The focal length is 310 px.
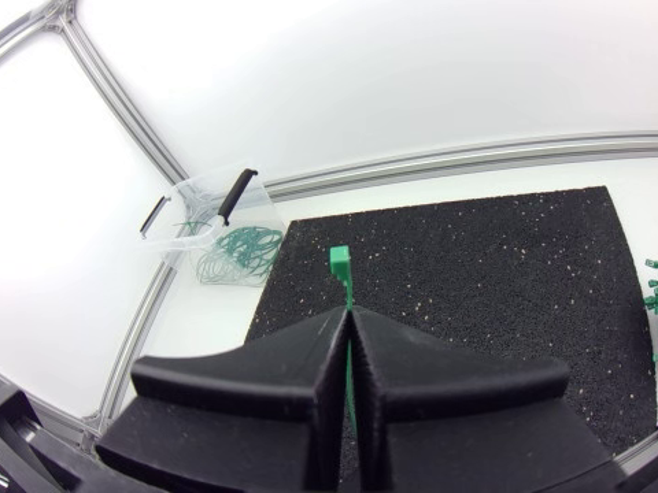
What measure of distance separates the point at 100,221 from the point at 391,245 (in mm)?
664

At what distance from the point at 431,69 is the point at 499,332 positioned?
41.4cm

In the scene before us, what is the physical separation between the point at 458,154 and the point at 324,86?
0.906ft

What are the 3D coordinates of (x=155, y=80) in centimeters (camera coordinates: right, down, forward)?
(-41.5, -37.9, 57.1)

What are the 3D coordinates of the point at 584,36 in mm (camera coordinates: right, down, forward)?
(395, -328, 275)

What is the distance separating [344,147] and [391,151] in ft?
0.318

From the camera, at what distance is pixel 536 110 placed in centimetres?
41.9

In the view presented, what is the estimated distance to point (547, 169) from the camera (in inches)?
17.59

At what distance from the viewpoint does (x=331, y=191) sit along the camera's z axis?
2.178ft

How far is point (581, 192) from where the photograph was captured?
0.370m

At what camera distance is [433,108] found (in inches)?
19.42

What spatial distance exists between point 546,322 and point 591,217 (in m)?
0.190

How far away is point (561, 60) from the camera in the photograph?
1.083ft

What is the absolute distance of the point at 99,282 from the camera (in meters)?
0.593

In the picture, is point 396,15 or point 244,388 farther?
point 396,15

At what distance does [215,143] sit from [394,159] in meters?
0.429

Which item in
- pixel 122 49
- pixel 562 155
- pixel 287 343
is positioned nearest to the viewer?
pixel 287 343

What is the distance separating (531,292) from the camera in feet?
1.099

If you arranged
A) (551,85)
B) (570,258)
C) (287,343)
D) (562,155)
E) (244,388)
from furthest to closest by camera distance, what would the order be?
1. (562,155)
2. (551,85)
3. (570,258)
4. (287,343)
5. (244,388)

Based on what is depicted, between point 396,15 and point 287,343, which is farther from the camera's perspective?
point 396,15

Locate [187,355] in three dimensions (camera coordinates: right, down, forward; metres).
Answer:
(-0.288, 0.221, 0.557)

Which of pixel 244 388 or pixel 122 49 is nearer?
pixel 244 388

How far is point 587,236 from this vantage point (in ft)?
1.086
